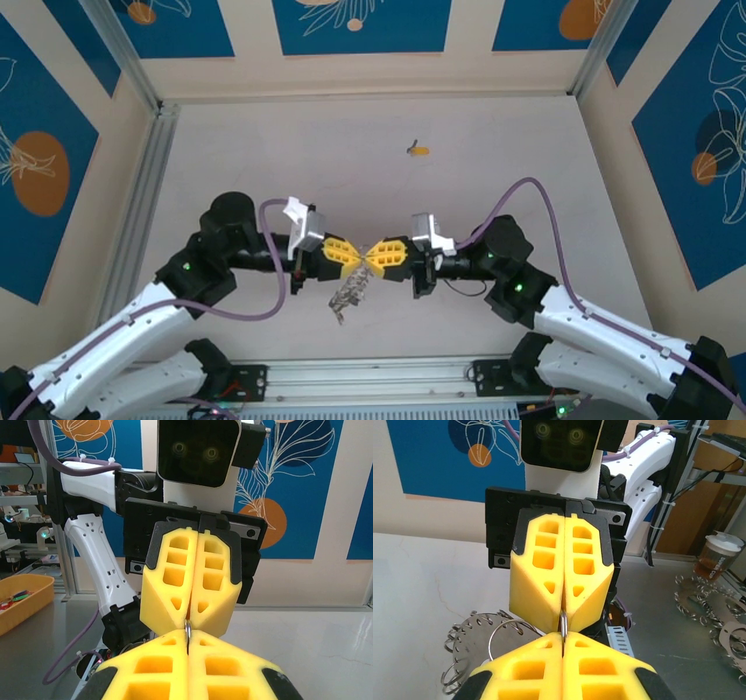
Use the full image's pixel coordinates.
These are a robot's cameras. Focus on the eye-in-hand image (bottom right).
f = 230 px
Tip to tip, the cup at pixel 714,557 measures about one hundred fifty-eight millimetres.
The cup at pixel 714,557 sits six hundred ninety-three millimetres from the camera.
